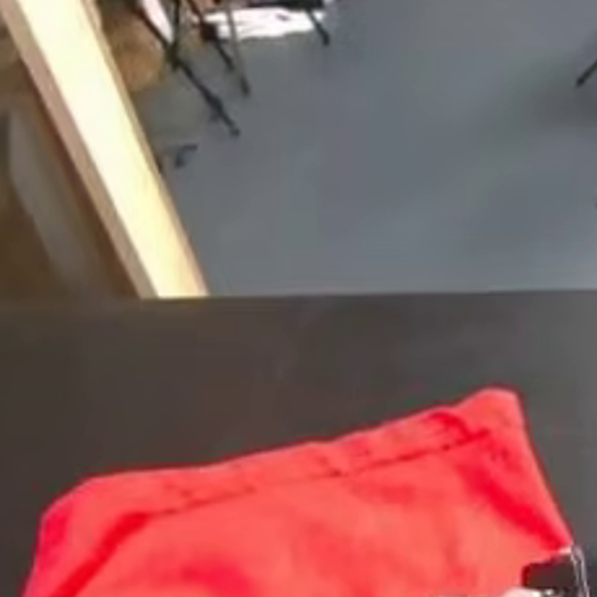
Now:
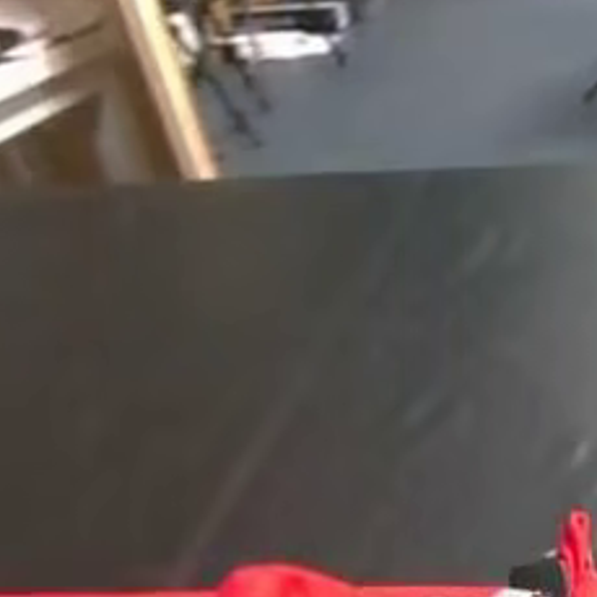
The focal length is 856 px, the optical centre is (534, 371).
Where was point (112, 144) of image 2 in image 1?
[27, 169]
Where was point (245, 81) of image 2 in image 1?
[225, 62]
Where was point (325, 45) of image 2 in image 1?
[309, 22]
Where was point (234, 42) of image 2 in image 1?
[215, 20]
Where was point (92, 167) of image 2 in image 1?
[9, 194]
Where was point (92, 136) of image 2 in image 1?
[4, 159]
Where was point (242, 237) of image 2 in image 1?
[37, 424]
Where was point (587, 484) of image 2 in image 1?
out of view
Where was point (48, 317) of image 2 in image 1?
out of view
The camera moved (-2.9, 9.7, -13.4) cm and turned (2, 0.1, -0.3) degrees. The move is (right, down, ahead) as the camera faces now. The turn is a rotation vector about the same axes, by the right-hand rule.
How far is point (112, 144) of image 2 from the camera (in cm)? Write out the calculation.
In image 1: (27, 169)
Lens distortion: too large to triangulate
Depth ≈ 110.5 cm
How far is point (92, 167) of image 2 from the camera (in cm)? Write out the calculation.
In image 1: (9, 194)
Lens distortion: too large to triangulate
Depth ≈ 111.8 cm
